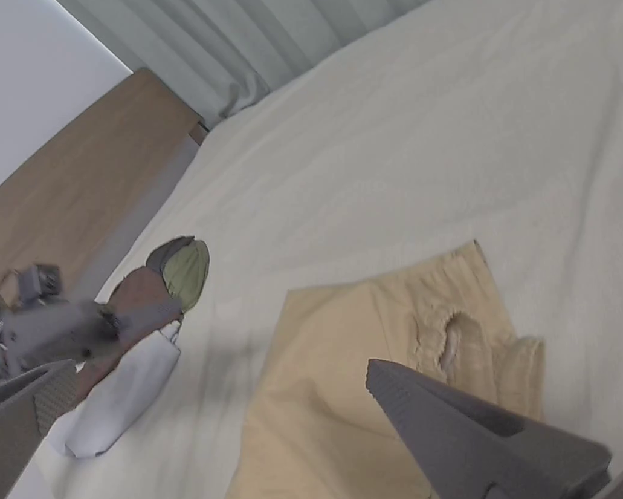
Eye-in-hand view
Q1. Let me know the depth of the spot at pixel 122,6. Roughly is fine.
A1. About 92cm

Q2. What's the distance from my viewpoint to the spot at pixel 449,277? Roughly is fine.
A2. About 29cm

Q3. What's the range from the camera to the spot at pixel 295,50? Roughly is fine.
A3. About 108cm

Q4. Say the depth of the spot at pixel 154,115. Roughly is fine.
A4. About 118cm

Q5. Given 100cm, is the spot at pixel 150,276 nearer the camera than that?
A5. Yep

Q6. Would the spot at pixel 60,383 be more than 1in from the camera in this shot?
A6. Yep

